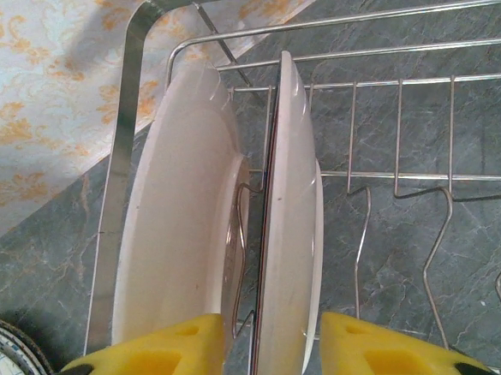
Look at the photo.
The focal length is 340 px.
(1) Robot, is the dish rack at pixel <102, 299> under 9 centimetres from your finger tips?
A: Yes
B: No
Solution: B
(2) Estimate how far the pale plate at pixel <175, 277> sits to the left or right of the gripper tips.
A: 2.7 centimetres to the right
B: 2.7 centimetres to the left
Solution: B
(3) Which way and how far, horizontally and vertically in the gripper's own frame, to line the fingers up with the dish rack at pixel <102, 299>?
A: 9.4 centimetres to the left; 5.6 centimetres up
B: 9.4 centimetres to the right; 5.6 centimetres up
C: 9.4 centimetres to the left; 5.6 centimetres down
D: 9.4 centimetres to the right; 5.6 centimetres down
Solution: C
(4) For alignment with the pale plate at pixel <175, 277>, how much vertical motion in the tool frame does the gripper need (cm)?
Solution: 1.2 centimetres up
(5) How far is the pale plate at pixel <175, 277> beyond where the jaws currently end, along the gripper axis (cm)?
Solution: 0.7 centimetres
